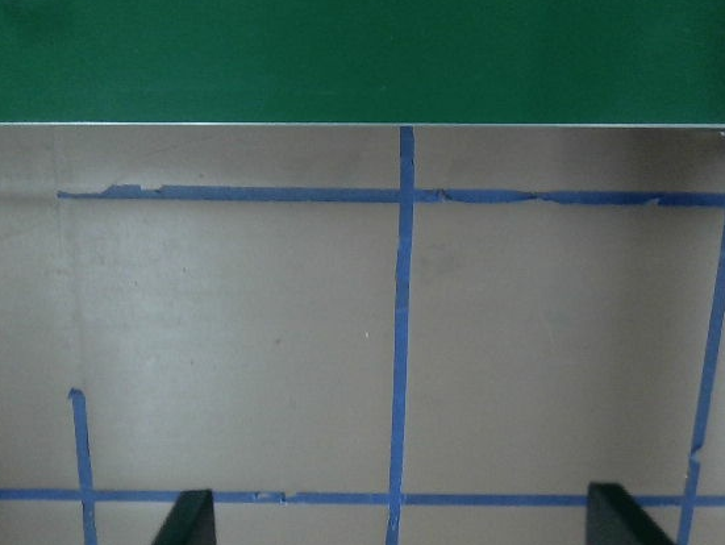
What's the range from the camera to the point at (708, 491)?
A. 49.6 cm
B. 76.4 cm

A

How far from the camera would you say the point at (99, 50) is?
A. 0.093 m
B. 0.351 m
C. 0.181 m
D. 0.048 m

B

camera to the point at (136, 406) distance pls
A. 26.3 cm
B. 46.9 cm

B

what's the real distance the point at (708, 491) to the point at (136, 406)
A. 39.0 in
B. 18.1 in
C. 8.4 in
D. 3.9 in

B

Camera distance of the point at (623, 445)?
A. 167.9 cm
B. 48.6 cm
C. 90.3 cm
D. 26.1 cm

B

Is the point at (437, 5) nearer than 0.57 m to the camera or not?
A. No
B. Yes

B

